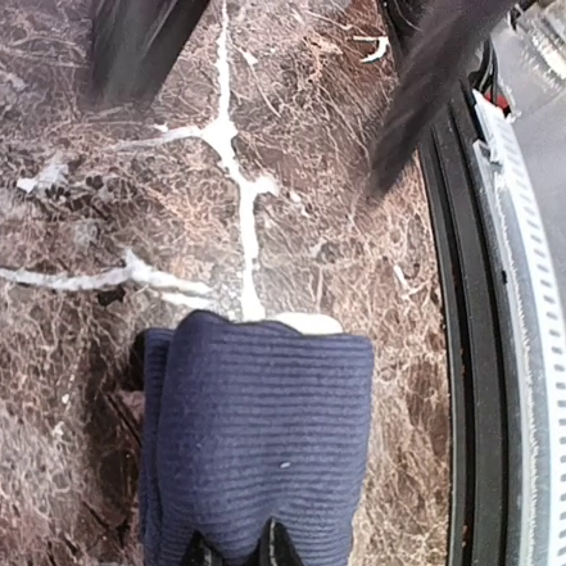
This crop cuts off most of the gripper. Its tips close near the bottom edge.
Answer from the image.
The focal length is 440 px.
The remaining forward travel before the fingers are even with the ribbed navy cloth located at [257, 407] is 0.008 m.
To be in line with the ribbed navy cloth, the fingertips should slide 0.003 m right.
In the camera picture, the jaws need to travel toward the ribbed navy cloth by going up.
